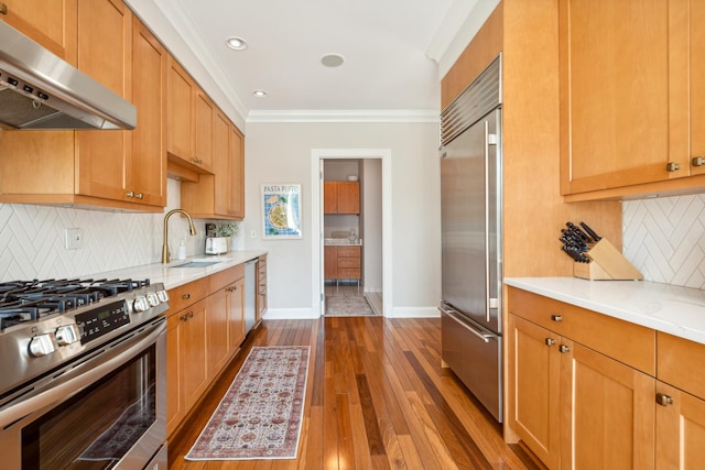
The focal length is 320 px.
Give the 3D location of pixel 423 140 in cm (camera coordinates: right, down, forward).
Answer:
(93, -124, 418)

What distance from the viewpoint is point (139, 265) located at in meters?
2.36

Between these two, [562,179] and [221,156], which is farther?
[221,156]

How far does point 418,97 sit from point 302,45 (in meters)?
1.57

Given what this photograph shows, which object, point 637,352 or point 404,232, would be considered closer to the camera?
point 637,352

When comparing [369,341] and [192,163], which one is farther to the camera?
[369,341]

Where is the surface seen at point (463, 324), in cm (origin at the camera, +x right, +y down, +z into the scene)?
(73, 59, 210)

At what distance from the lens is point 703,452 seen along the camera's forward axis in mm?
840

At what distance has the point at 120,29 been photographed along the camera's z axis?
1.67m

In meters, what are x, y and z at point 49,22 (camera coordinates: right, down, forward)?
(-1.17, -0.82, 1.23)

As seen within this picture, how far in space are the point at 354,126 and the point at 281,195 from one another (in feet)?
4.27

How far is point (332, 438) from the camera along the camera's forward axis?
1.78 meters

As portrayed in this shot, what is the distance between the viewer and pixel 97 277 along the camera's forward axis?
180cm

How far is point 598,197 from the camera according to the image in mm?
1541

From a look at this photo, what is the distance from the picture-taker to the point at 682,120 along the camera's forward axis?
3.85ft

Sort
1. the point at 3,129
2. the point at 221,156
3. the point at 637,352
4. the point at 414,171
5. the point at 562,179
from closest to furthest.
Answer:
1. the point at 637,352
2. the point at 3,129
3. the point at 562,179
4. the point at 221,156
5. the point at 414,171

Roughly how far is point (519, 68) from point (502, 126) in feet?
1.06

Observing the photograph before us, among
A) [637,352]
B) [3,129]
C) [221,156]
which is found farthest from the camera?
[221,156]

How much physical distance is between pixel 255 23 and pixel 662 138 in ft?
8.21

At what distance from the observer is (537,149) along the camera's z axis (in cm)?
175

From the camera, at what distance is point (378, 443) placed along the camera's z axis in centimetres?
174

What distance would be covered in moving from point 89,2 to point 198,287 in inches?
59.7

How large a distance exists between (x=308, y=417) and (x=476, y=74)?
241 cm
